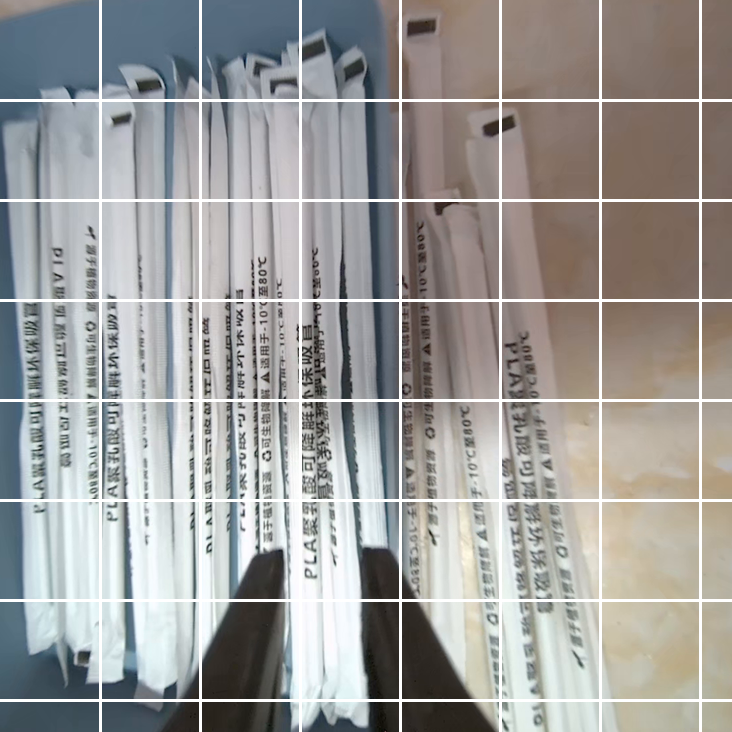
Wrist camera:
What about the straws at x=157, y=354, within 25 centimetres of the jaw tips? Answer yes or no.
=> Yes.
